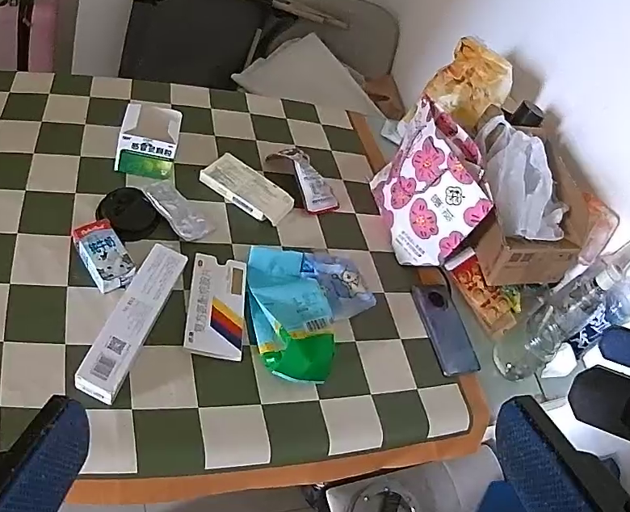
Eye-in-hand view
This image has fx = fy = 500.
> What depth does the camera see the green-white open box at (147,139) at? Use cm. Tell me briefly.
Close to 65.3 centimetres.
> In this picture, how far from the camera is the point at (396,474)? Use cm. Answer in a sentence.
It's 87.5 centimetres away.
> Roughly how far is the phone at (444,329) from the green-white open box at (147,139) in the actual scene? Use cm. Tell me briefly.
Straight line: 52.1 centimetres.
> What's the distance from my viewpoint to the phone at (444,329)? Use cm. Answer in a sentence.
It's 74.0 centimetres away.
